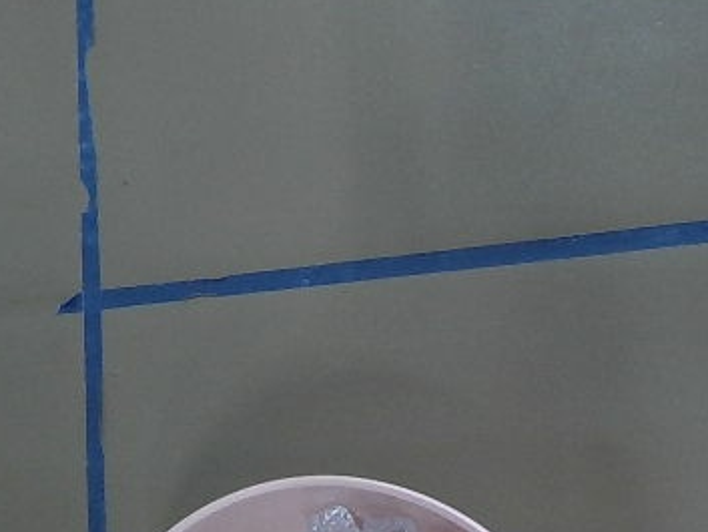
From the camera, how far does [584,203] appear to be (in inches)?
16.37

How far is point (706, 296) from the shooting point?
0.39m

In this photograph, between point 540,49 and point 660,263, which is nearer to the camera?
point 660,263

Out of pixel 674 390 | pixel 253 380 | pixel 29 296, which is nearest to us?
pixel 674 390

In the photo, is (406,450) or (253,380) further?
(253,380)

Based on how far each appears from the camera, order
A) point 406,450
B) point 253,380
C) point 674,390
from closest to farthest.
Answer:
1. point 674,390
2. point 406,450
3. point 253,380

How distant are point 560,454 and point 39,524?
0.26 meters

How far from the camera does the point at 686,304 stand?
0.40 metres

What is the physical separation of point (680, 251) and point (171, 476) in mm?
265

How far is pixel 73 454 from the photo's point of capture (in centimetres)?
47.9

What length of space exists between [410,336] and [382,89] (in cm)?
12.1

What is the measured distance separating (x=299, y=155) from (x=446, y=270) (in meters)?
0.09

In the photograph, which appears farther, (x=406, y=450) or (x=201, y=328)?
(x=201, y=328)

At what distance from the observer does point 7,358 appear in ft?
1.64

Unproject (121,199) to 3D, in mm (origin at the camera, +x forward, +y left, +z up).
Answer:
(490, 117, 33)

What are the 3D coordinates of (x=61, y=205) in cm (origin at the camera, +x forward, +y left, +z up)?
(50.0, 15.0, 3.1)

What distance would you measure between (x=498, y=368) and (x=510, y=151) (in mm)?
101

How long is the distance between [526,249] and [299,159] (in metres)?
0.12

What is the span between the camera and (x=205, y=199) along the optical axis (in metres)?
0.47

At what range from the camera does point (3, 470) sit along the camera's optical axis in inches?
19.32

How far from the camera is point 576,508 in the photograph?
399mm

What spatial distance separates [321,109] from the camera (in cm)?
46.2

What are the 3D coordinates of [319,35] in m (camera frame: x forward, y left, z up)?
(0.468, 0.016, 0.114)
